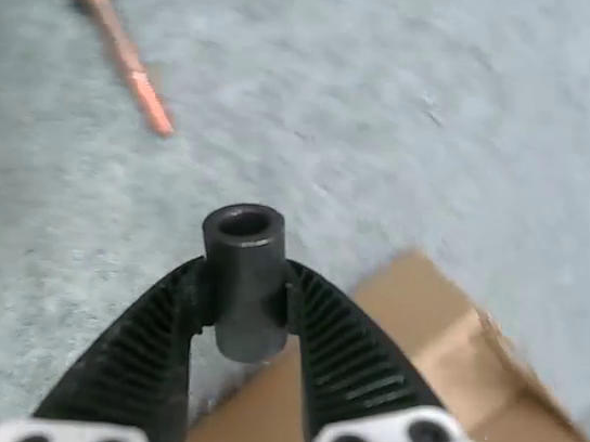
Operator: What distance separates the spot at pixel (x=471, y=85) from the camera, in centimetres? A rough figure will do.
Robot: Close to 27 cm.
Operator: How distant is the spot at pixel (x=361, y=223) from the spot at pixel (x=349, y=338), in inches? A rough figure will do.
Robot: Best guess: 7 in.
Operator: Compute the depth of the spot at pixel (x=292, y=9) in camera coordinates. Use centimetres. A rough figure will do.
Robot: It's roughly 22 cm from the lens.
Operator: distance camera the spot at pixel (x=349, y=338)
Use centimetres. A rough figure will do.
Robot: Its depth is about 10 cm.
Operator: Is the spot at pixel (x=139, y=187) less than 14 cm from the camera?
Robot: no
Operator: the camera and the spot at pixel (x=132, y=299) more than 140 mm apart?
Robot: yes
